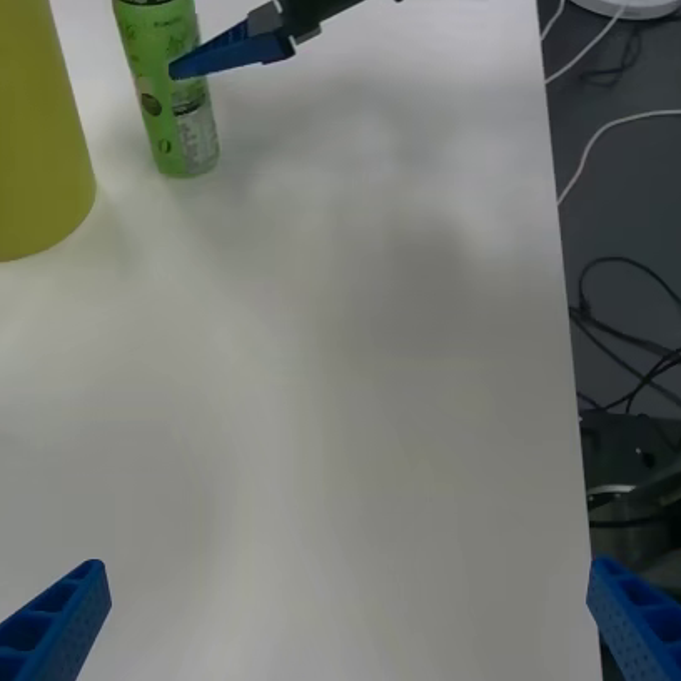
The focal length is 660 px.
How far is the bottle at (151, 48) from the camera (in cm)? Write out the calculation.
True size ≈ 5.7 cm
Opposite edges: (126, 55), (197, 37)
Size in the image = √((197 - 126)² + (55 - 37)²) = 73 px
Depth = focal length × true size / size in the image = 660 × 5.7 / 73 = 51.5 cm
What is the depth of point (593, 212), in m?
1.709
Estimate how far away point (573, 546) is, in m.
0.426
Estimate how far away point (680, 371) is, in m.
1.472
